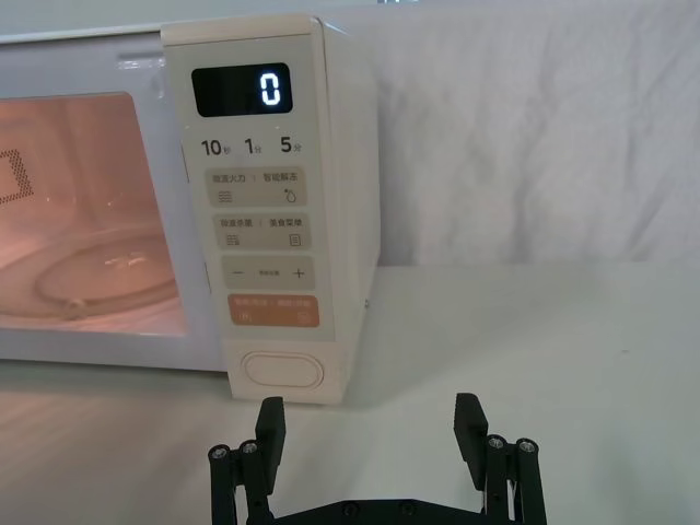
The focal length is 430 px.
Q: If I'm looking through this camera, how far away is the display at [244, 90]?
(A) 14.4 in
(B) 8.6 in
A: (B) 8.6 in
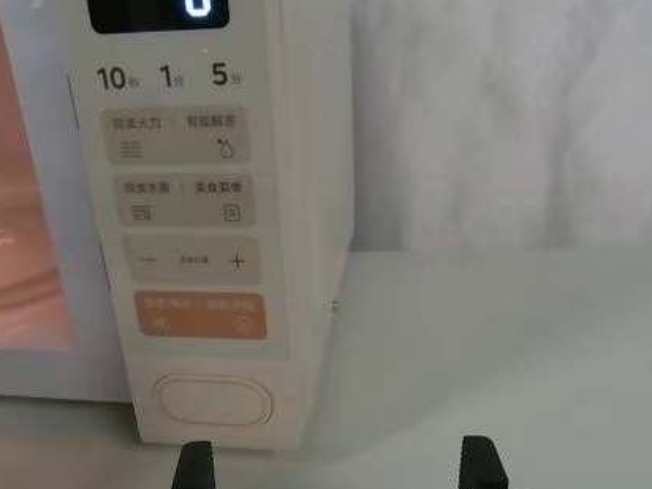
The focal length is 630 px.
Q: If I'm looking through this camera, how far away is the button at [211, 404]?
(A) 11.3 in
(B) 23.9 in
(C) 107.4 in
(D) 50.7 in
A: (A) 11.3 in
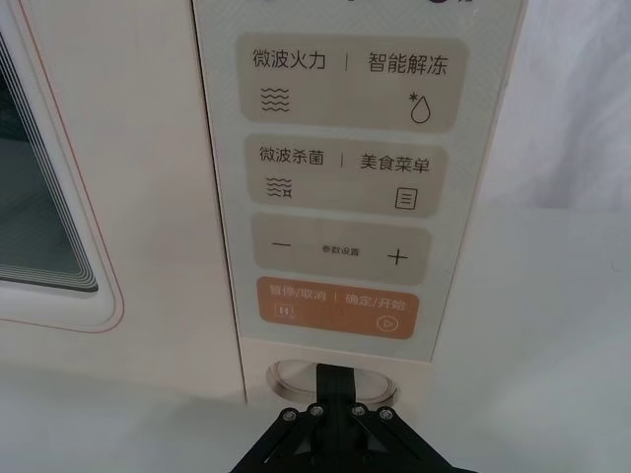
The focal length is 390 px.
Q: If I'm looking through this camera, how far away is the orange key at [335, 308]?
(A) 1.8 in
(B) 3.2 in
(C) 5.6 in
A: (C) 5.6 in
